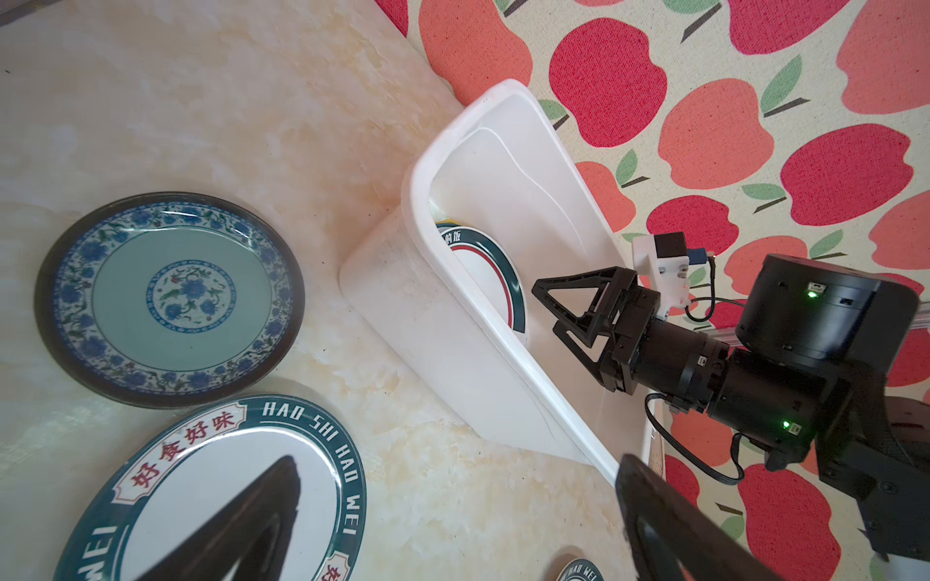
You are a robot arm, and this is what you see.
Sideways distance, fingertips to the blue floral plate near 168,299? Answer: Left: 21.4 cm
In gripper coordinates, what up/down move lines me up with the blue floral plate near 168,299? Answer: Down: 3.1 cm
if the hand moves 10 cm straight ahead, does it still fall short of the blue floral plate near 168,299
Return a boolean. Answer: True
